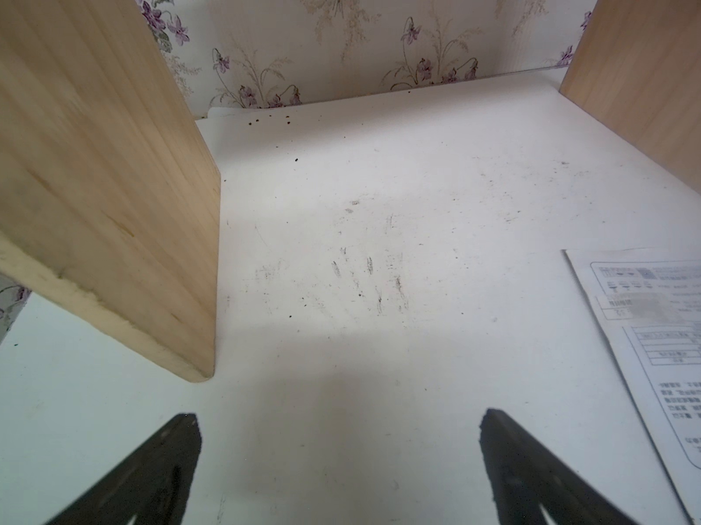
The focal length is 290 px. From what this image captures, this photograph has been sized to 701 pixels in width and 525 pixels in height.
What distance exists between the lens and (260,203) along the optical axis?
0.266 metres

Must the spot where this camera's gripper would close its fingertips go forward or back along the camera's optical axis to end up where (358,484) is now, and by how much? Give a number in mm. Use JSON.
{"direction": "forward", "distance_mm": 51}

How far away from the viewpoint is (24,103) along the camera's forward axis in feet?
0.298

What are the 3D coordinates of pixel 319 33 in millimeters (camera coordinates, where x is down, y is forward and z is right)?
(-252, 340, -37)

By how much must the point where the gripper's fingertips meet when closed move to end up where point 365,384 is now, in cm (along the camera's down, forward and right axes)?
(1.7, 7.7, 1.1)

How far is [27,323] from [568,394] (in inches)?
14.38

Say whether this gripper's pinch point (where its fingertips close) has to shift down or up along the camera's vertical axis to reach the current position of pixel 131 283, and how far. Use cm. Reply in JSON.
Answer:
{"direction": "up", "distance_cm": 4.1}

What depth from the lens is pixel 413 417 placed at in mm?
162

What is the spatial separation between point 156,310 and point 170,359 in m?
0.028

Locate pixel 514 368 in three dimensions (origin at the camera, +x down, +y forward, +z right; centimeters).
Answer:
(5.6, 17.2, 9.3)

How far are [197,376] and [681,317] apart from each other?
0.284 metres

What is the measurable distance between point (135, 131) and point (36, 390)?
173 millimetres

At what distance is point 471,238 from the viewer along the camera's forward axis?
0.738 ft

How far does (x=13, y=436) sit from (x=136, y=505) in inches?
7.62

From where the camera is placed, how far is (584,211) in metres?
0.230

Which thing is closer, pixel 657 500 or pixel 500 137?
pixel 657 500

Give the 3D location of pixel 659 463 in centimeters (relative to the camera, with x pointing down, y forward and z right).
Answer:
(8.8, 14.4, 14.4)

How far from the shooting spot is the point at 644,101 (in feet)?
0.816

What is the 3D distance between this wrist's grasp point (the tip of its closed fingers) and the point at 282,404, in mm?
87

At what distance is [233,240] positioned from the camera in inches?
9.60

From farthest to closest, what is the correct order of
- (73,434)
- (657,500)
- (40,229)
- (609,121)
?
(609,121)
(73,434)
(657,500)
(40,229)

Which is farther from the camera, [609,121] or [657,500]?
[609,121]

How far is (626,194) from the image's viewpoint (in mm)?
235

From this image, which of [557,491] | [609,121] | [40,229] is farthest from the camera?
[609,121]

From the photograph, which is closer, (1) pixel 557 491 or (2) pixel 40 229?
(1) pixel 557 491

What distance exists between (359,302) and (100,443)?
0.170 m

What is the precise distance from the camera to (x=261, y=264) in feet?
0.746
